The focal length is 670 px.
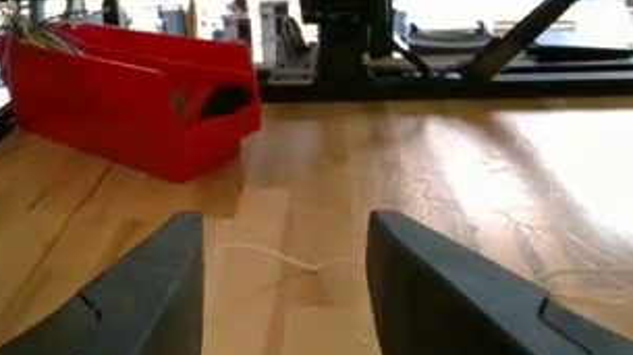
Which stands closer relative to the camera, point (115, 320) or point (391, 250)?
point (115, 320)

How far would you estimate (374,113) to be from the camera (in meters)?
0.734

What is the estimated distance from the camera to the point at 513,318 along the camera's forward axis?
0.072 meters

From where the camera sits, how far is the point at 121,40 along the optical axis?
0.670 metres

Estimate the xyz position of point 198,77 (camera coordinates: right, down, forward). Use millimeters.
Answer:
(-112, -94, 621)

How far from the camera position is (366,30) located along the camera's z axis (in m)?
0.743

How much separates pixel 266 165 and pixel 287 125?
0.104 m

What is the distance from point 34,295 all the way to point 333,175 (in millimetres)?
269

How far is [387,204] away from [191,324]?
448 mm

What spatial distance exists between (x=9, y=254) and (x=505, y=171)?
40.4 centimetres

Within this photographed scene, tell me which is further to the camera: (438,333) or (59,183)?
(59,183)

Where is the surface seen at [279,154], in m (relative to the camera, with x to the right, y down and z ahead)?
(-0.037, -0.022, 0.630)

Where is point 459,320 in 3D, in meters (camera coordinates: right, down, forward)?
(0.014, 0.015, 0.074)

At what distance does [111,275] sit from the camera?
75 millimetres

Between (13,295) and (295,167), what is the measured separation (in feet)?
0.893

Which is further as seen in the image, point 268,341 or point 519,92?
point 519,92

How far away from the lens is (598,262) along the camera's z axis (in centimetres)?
46.3

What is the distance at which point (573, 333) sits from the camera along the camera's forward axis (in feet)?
0.229

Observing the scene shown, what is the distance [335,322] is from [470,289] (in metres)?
0.327

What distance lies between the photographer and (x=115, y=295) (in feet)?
0.233

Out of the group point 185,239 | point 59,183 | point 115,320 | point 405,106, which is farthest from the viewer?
point 405,106

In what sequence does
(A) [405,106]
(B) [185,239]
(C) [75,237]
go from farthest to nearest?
(A) [405,106] > (C) [75,237] > (B) [185,239]

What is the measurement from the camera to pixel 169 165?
564 mm
